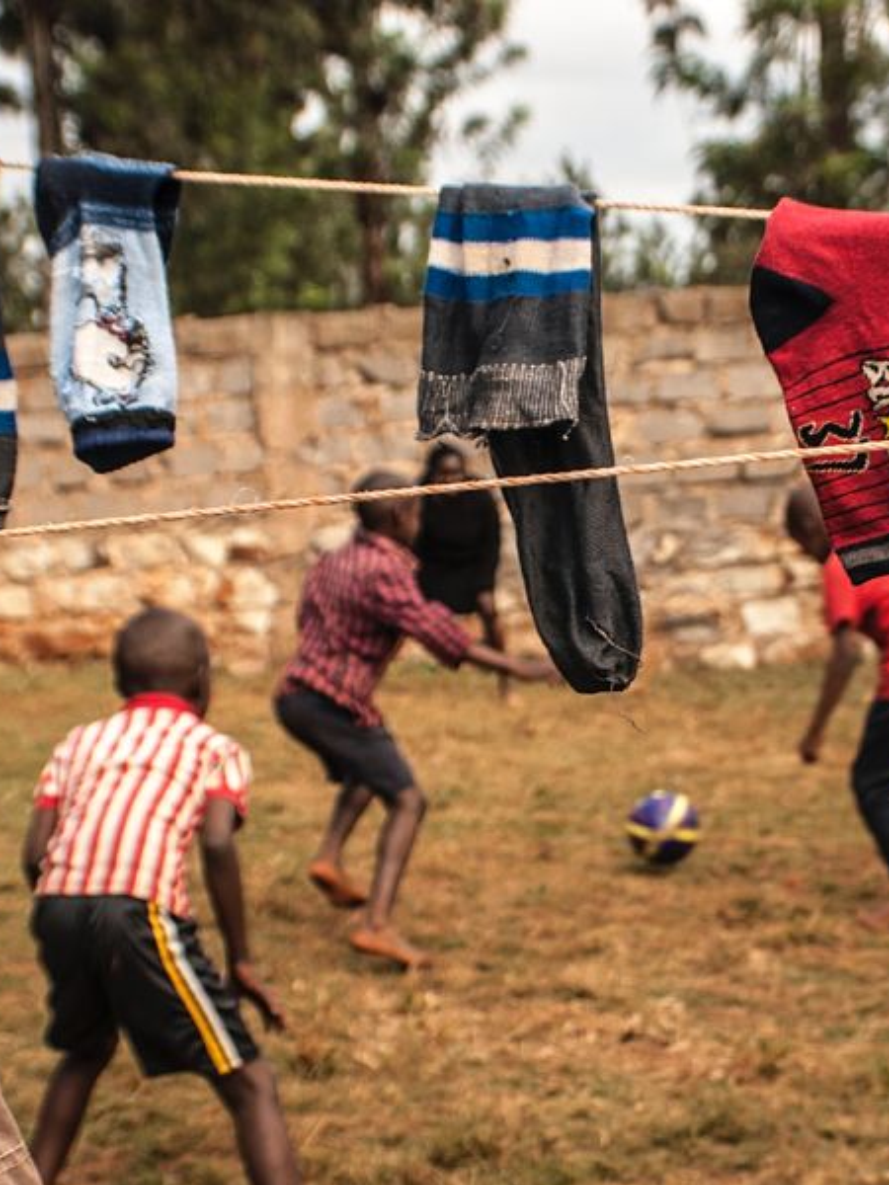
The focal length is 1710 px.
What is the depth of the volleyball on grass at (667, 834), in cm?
683.2
